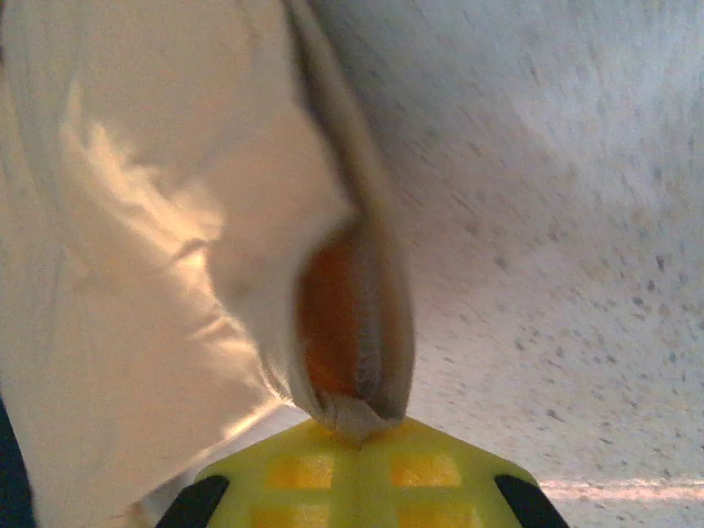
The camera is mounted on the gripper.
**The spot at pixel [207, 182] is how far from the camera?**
It's about 21.9 cm away.

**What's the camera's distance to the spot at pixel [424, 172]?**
Roughly 19.2 cm.

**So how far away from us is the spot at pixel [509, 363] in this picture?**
Depth: 18.7 cm.

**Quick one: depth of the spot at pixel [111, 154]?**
Depth: 24.3 cm.

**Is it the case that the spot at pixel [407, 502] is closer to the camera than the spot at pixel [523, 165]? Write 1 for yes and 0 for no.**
1

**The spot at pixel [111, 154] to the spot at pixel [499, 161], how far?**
About 21.0 cm, straight-line.

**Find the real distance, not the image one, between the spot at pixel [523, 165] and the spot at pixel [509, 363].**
approx 8.4 cm

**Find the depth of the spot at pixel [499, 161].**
17.2 cm.

